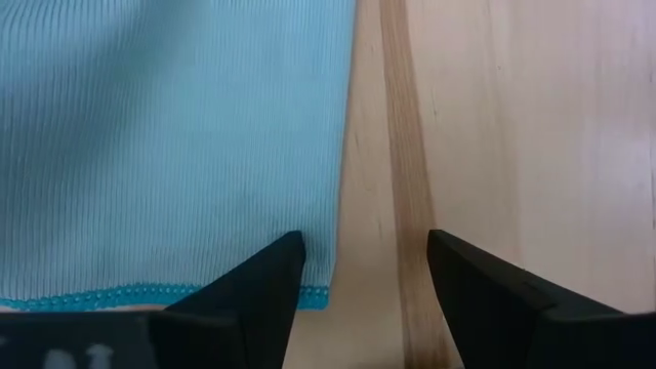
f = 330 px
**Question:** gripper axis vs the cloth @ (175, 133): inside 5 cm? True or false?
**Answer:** False.

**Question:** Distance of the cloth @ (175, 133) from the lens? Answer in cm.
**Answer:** 10.0 cm.

